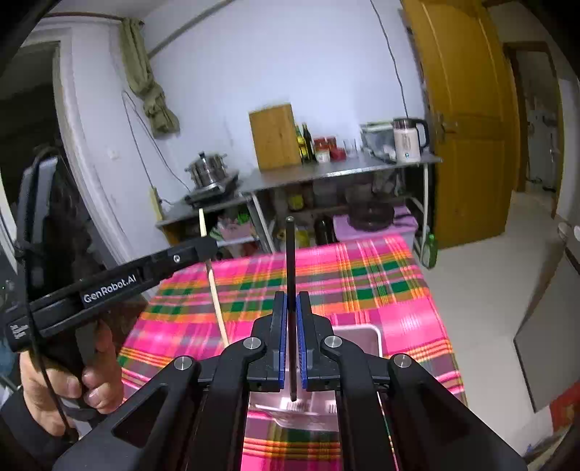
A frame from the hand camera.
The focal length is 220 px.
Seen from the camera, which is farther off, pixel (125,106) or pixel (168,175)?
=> The farther one is pixel (168,175).
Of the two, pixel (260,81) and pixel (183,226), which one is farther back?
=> The farther one is pixel (183,226).
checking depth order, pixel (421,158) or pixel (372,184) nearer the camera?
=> I'd say pixel (421,158).
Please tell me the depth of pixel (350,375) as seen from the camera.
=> Looks like 0.2 feet.
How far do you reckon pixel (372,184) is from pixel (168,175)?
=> About 5.1 feet apart.
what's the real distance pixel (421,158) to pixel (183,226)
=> Around 5.5 feet.
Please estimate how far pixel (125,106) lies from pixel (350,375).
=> Somewhere around 6.0 feet.
